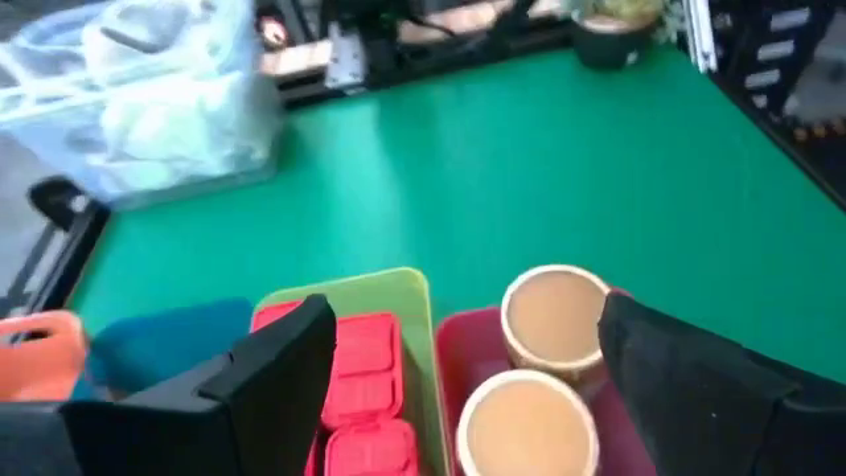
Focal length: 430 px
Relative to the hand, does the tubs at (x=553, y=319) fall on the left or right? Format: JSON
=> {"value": "right"}
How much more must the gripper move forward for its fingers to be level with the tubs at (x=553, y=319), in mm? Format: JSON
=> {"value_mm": 108}
